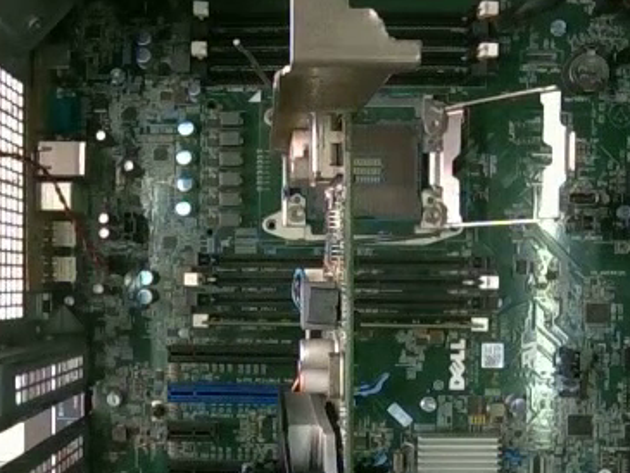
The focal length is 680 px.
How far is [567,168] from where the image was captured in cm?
30.5

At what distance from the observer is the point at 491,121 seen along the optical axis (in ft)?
1.184

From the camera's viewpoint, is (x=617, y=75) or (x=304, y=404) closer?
(x=304, y=404)

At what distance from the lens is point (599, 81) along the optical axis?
0.358 meters

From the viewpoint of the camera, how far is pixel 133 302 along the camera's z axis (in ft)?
1.160

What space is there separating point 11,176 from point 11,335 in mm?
72

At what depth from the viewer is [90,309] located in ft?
1.157

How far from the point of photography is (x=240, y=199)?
35.5 centimetres

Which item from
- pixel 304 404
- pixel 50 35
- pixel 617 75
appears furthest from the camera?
pixel 617 75

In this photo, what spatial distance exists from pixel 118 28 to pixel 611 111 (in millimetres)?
260

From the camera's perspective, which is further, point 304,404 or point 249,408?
point 249,408

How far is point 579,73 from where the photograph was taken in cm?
35.8

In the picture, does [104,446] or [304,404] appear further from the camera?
[104,446]

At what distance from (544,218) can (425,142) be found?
0.077 m

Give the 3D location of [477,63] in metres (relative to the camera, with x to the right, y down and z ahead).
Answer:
(0.082, -0.087, 0.358)

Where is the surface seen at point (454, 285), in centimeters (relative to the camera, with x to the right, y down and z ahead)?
(7.1, 2.6, 35.3)

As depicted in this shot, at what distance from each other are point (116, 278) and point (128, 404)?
2.65 inches

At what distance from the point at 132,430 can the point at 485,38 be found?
270 millimetres

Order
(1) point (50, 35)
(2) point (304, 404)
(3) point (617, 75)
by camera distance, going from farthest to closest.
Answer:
(3) point (617, 75) > (1) point (50, 35) > (2) point (304, 404)

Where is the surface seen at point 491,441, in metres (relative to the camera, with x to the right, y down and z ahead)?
(0.090, 0.105, 0.346)

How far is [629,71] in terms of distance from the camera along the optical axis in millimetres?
363

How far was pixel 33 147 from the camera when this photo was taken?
328 millimetres

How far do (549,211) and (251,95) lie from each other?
16.0 cm
